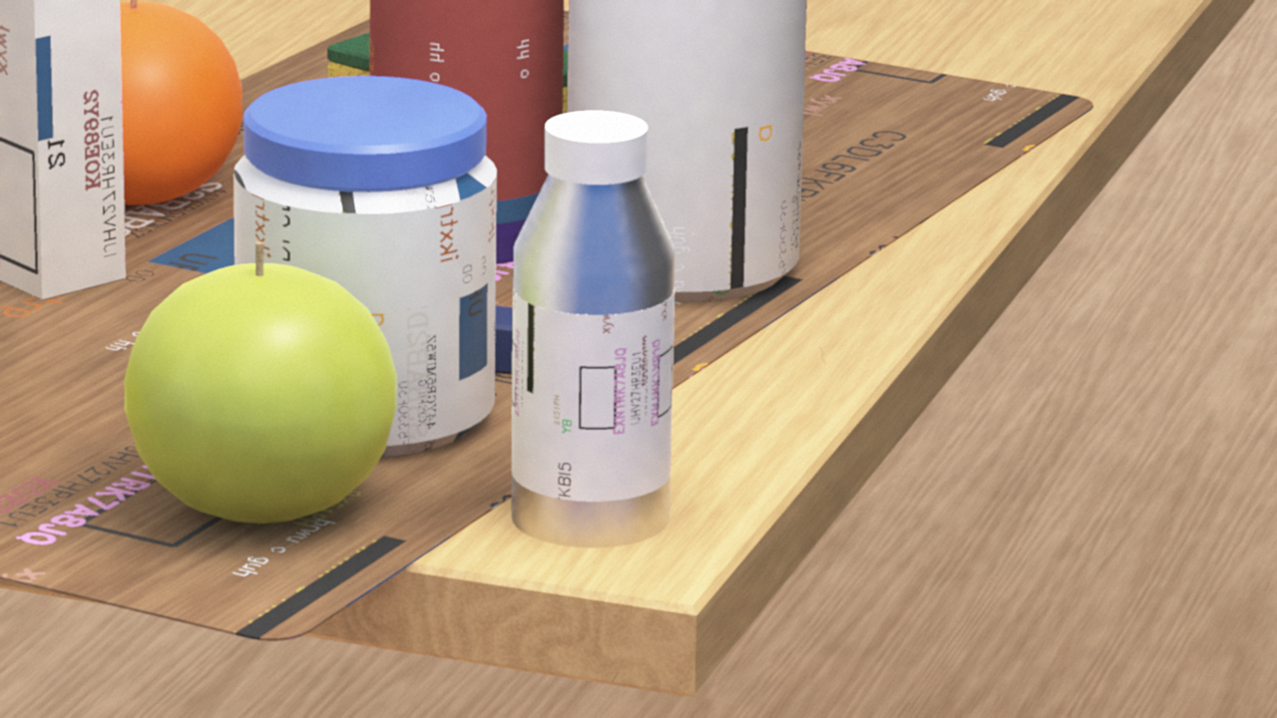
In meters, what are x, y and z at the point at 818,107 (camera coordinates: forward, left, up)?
(1.848, -0.069, 0.097)

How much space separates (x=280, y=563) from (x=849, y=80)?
0.53m

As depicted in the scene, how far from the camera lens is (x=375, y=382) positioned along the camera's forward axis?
1.43 meters

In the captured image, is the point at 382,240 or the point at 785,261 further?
the point at 785,261

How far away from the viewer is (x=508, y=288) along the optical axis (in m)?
1.65

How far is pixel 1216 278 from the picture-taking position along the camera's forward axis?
3.86 metres

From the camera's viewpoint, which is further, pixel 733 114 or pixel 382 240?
pixel 733 114

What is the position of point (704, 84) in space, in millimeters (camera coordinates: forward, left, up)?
(1605, -22, 92)

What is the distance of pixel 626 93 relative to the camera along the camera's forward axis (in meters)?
1.61

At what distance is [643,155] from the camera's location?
1.41m

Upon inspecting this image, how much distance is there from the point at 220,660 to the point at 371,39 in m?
1.50

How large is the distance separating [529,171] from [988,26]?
35.0 centimetres

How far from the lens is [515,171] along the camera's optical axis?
1662 millimetres

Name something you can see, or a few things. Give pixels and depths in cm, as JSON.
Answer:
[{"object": "jar", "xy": [385, 228], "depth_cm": 146.8}]

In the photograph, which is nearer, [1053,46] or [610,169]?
[610,169]

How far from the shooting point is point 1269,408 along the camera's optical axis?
3.59m

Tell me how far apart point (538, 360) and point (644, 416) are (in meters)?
0.04

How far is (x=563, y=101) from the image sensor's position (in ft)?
5.77
